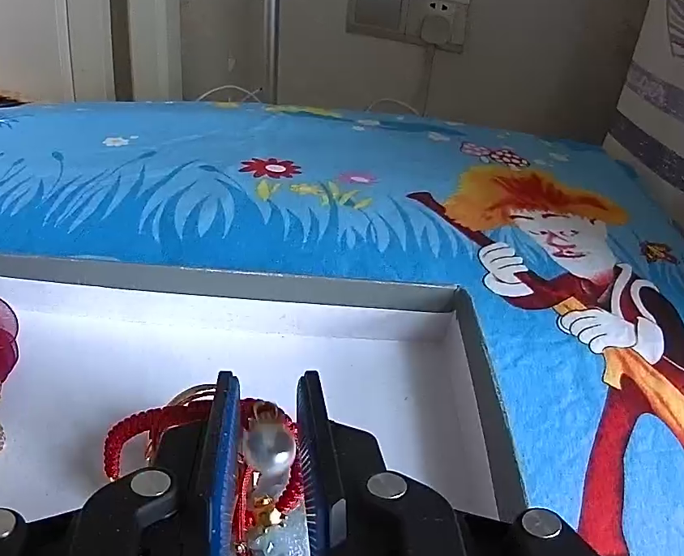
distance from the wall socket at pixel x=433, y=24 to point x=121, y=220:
0.570 metres.
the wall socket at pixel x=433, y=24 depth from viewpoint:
0.649 metres.
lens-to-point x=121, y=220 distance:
0.269 metres.
